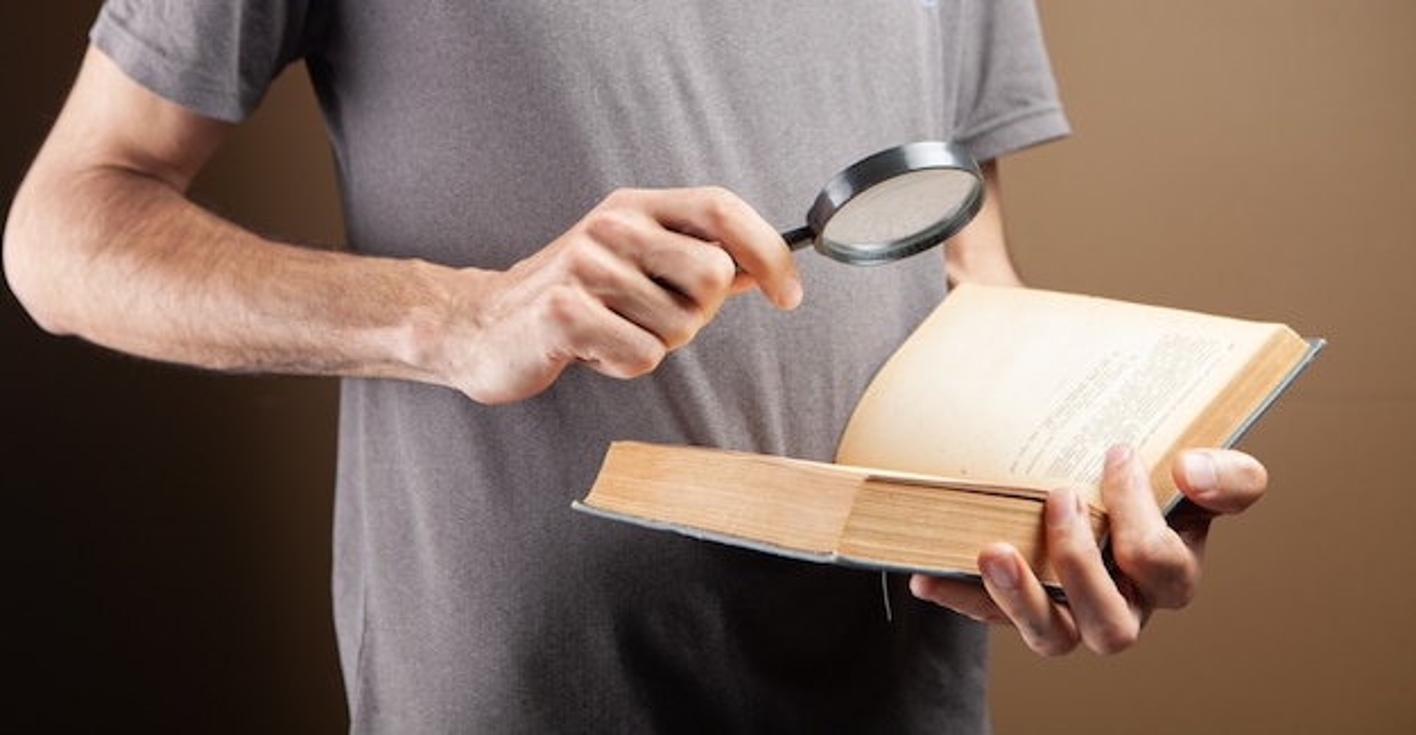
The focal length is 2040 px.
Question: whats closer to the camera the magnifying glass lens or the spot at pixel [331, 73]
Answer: The magnifying glass lens.

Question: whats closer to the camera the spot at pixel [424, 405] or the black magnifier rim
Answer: The black magnifier rim.

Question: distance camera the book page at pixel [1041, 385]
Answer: 75.6 cm.

